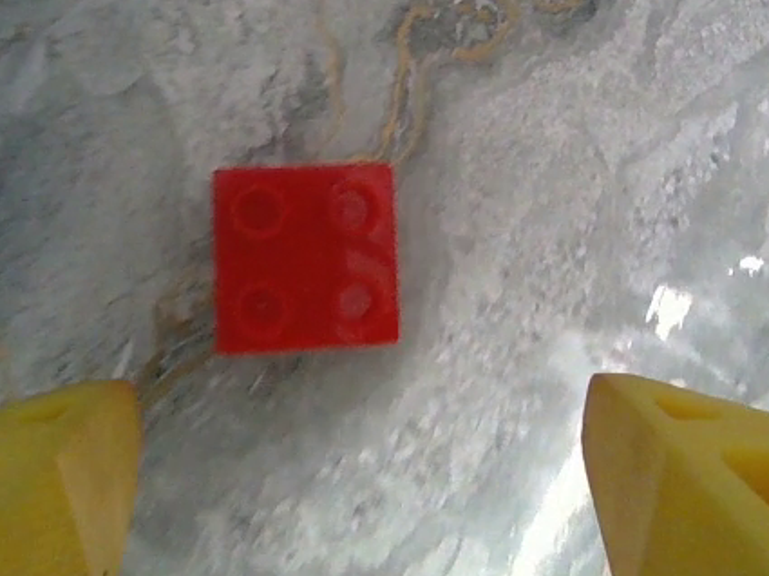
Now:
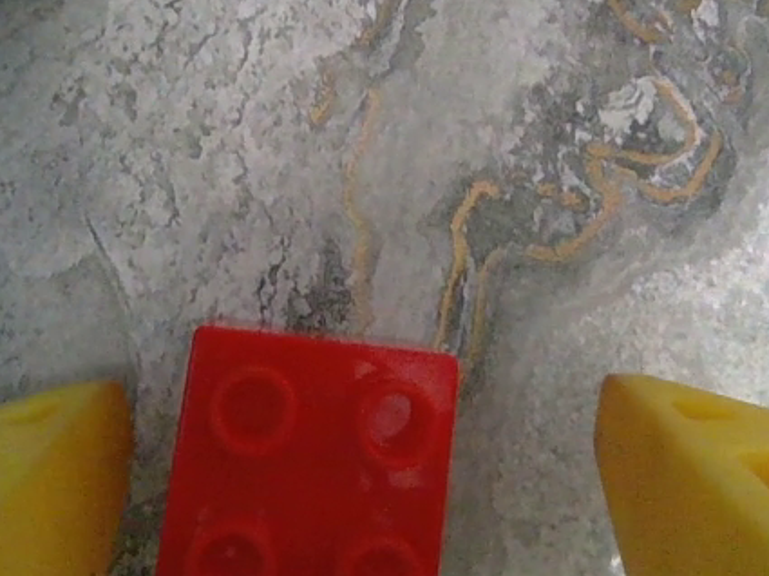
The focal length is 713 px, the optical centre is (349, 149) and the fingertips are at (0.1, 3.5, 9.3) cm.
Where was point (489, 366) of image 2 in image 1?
[431, 134]
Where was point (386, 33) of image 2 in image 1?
out of view
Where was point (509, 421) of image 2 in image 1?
[448, 171]
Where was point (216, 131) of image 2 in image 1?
out of view
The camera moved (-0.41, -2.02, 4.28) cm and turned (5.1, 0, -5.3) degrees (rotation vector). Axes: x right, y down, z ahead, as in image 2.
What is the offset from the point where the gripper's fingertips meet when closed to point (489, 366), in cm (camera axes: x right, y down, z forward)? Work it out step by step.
Match in image 1: (431, 134)
Lens distortion: small
Without the rotation = (431, 134) rotated by (-5.1, 0, 5.3) degrees = (429, 205)
Disparity in y = 205 − 366 = -161 px
Pixels from centre = 205 − 149 = 56 px
Depth = (focal length × move down − pixels from centre × move ahead) / disparity = (713 × (-2.02) − 56 × 4.28) / (-161) = (-1440.26 − 239.68) / (-161) = -1679.94 / (-161) = 10.4 cm
Right of the camera = (x − centre x) × depth / focal length = (489 − 349) × 10.4 / 713 = 2.0 cm
Down from the camera = (y − centre y) × depth / focal length = (366 − 149) × 10.4 / 713 = 3.2 cm
Offset = (right, down, depth) − fingertips = (2.0, 3.2, 10.4) − (0.1, 3.5, 9.3) = (1.9, -0.3, 1.1) cm
Between the fingers? maybe
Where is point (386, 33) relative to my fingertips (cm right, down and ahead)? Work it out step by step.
Match in image 1: out of view, so can't triangulate
Depth by eye ≈ 11.1 cm
Right of the camera = (x − centre x) × depth / focal length = (386 − 349) × 11.1 / 713 = 0.6 cm
Down from the camera = (y − centre y) × depth / focal length = (33 − 149) × 11.1 / 713 = -1.8 cm
Offset = (right, down, depth) − fingertips = (0.6, -1.8, 11.1) − (0.1, 3.5, 9.3) = (0.5, -5.3, 1.8) cm
Between the fingers? no
